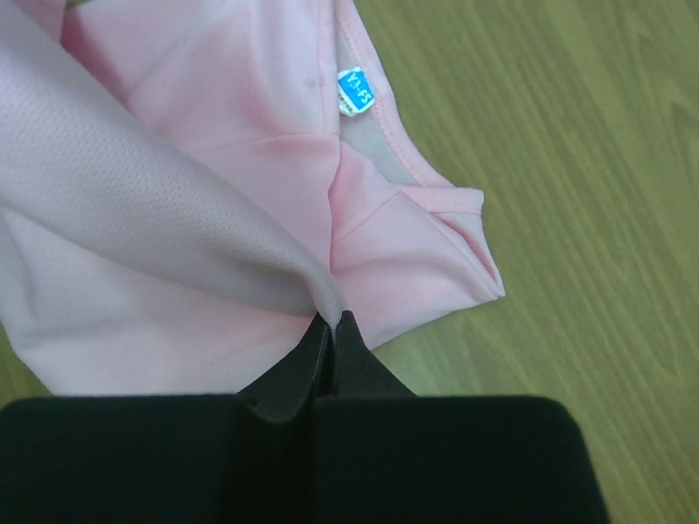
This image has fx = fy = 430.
Query: How far does the point at <172, 133> lie from the point of view of this shot? Write numbers in words.
Result: Twenty-one centimetres.
Query: The point at <594, 233> is how far from the camera? Write numbers in words.
Result: Twenty-four centimetres.
Query: Guess how far the point at <427, 123> is from the lens. Write numbers in words.
Result: Twenty-four centimetres.
Query: What is the depth value of the point at <632, 207>? Write numbers in words.
Result: Twenty-four centimetres.
Query: In the actual world, the point at <594, 233> is how far from the point at <427, 123>? Write numbers in words.
Result: Eleven centimetres.
Query: the depth at the point at <280, 144>? Write numbers in words.
Result: Twenty-one centimetres.
